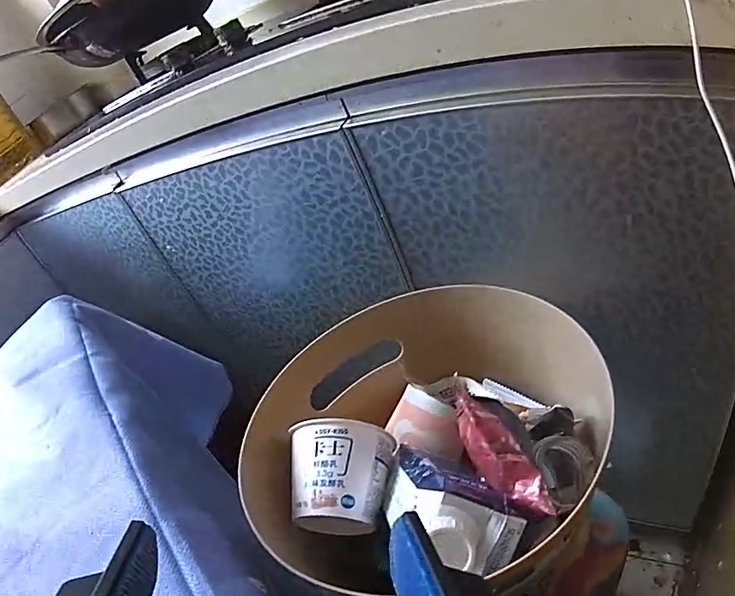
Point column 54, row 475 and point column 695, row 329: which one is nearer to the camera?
It's point column 54, row 475.

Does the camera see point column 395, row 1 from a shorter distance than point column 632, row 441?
yes

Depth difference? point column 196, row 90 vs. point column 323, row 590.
Depth difference is 277 millimetres.

